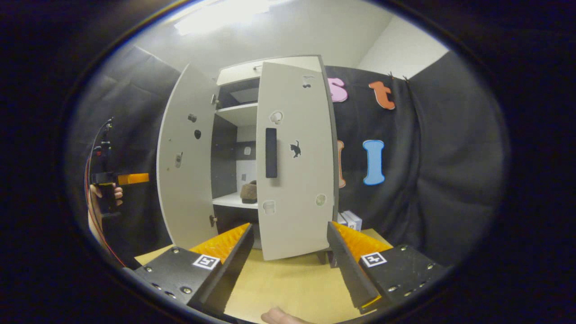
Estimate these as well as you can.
**Question:** Not the pixel distance, the real one: how far is the cabinet door at (x=294, y=180) from the small stickers at (x=295, y=148)?
A) 4.2 inches B) 7.7 inches C) 14.3 inches D) 2.3 inches
**Answer:** A) 4.2 inches

**Question:** Not the pixel distance, the real one: how far is the point at (x=240, y=267) from the point at (x=219, y=152)?
A) 25.2 inches B) 17.0 inches
**Answer:** A) 25.2 inches

**Question:** Not the pixel distance, the real one: how far is the point at (x=255, y=77) from the point at (x=286, y=213)?
A) 15.9 inches B) 25.4 inches
**Answer:** B) 25.4 inches

**Question:** Not the pixel distance, the real one: how far is the point at (x=274, y=274) from the point at (x=269, y=110)?
A) 48.7 inches B) 26.4 inches
**Answer:** B) 26.4 inches

**Question:** Does the point at (x=223, y=173) appear closer to the camera than the point at (x=269, y=110) in this picture?
A) No B) Yes
**Answer:** A) No

**Question:** Guess how far the small stickers at (x=295, y=148) is from the lens.
A) 35.7 inches B) 16.7 inches
**Answer:** B) 16.7 inches

